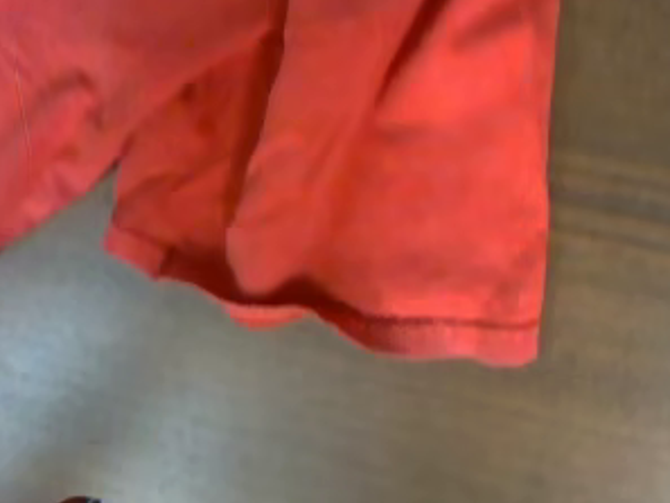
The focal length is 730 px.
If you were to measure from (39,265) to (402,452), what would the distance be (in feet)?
0.63

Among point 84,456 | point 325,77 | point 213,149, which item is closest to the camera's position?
point 325,77

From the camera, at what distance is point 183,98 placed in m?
0.29

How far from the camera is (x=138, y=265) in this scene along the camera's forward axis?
317 mm

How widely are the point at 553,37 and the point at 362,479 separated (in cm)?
19.6

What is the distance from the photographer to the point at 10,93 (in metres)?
0.34

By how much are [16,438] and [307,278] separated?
0.20m

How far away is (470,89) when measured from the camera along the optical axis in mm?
246

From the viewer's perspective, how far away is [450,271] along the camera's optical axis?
27.1cm

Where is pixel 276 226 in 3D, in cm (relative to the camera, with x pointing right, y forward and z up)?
(-2.0, 27.2, 0.9)

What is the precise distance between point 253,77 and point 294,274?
0.247ft

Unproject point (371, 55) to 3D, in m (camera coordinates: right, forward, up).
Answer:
(0.013, 0.244, 0.065)

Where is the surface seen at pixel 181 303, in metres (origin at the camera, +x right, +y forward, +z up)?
(-0.066, 0.334, -0.023)

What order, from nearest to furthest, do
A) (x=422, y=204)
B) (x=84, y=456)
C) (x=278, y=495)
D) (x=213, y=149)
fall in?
(x=422, y=204), (x=213, y=149), (x=278, y=495), (x=84, y=456)

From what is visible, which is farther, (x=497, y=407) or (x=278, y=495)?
(x=278, y=495)

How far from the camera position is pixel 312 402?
1.039 feet

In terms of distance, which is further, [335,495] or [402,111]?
[335,495]

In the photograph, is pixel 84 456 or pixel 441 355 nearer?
pixel 441 355

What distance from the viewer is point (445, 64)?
0.24 meters

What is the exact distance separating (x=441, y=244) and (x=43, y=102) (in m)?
0.18

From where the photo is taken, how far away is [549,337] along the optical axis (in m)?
0.27

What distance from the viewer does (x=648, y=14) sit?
0.745 ft

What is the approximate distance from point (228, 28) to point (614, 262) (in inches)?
6.38
